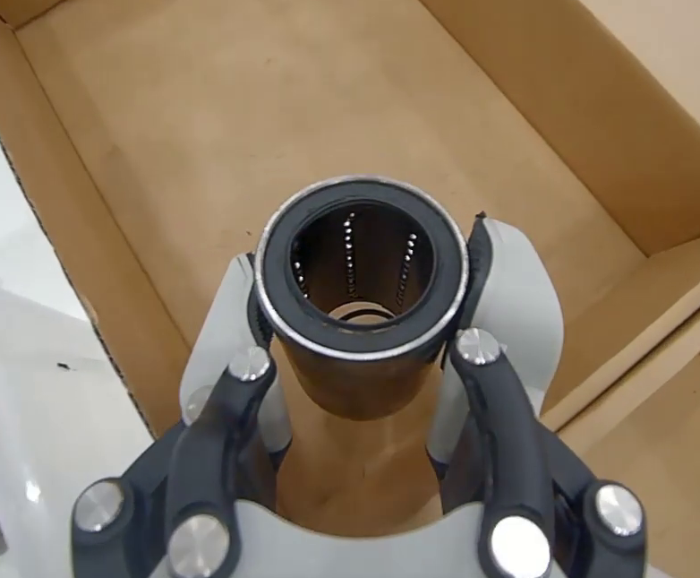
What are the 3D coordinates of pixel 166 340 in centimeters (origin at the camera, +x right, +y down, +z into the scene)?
(-7.5, 2.0, 18.0)

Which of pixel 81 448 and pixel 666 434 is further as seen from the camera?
pixel 666 434

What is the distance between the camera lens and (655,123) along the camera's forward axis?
0.15m

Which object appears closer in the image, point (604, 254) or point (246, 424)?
point (246, 424)

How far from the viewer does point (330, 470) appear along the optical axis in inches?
7.20

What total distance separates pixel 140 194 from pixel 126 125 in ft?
0.13

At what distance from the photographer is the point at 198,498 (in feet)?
0.22

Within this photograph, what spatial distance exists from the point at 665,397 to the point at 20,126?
297mm

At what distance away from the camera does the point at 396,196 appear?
0.11 m

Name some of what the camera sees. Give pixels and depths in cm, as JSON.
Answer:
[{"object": "bearing", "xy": [362, 348], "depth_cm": 9.7}]

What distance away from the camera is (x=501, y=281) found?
0.10 metres

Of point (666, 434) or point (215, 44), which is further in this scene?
point (215, 44)

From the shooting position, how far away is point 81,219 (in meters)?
0.18

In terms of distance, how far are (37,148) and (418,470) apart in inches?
8.03

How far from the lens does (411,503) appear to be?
174 mm

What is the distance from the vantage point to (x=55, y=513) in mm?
101

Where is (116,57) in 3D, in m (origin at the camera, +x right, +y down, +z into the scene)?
(-0.126, -0.124, 0.223)

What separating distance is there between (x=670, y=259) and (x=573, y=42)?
9.8 cm
